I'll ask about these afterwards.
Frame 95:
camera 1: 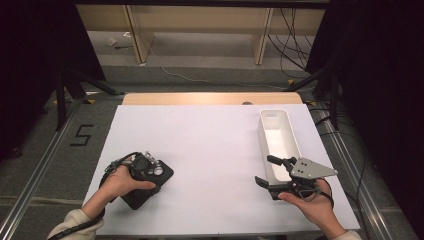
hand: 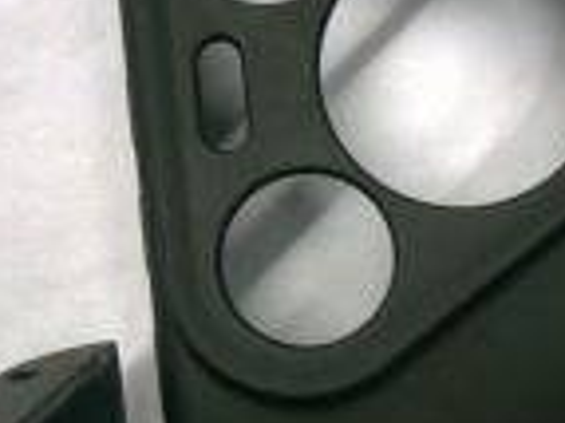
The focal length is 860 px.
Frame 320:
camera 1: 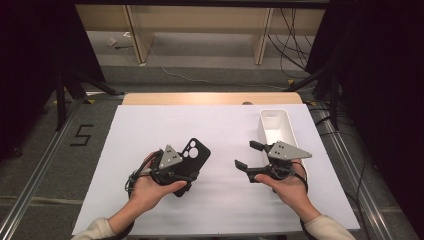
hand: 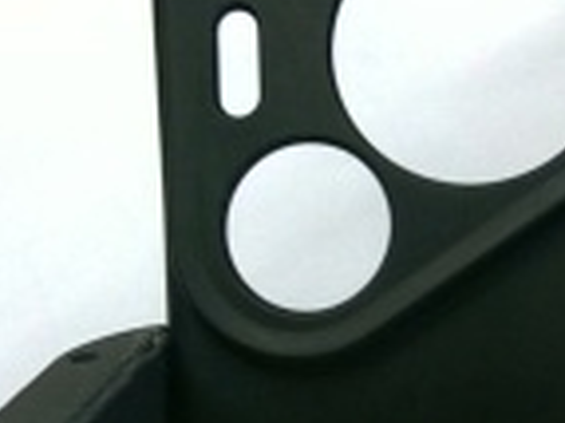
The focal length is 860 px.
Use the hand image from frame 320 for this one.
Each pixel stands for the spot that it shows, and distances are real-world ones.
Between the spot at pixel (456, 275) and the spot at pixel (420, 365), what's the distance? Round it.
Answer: 0.01 m
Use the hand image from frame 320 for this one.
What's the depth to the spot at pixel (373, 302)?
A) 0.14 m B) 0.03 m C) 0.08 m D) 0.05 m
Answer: C) 0.08 m
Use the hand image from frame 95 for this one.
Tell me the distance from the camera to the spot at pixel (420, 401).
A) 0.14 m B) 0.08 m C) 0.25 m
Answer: B) 0.08 m
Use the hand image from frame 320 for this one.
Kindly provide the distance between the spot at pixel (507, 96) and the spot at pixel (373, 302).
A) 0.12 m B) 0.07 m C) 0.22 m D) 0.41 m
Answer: C) 0.22 m
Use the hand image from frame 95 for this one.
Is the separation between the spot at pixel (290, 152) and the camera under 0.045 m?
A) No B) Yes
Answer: A) No
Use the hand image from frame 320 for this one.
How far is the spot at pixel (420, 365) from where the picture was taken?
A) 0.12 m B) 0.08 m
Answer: B) 0.08 m
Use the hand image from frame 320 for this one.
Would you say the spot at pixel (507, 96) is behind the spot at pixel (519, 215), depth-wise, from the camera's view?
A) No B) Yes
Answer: B) Yes
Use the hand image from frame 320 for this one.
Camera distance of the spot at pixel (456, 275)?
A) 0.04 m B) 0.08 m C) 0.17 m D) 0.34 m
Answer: B) 0.08 m
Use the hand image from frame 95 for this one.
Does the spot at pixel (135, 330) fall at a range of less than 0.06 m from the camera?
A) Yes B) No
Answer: B) No
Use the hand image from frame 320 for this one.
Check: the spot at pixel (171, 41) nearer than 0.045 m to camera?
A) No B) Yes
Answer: A) No
